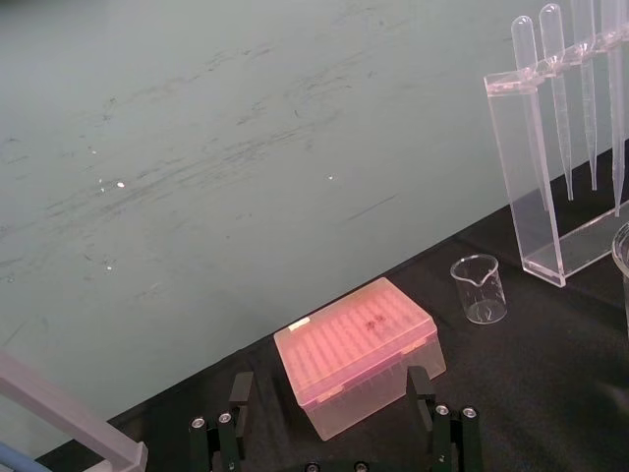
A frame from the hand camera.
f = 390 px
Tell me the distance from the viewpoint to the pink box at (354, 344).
About 0.310 meters

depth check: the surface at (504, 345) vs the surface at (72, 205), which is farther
The surface at (72, 205)

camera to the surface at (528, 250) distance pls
About 0.349 meters

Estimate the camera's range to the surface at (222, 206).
About 0.628 meters

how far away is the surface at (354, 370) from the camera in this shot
About 0.289 meters

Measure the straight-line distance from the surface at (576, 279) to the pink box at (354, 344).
About 0.196 meters

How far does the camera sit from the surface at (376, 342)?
About 0.298 meters

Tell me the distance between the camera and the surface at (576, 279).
About 0.326 meters

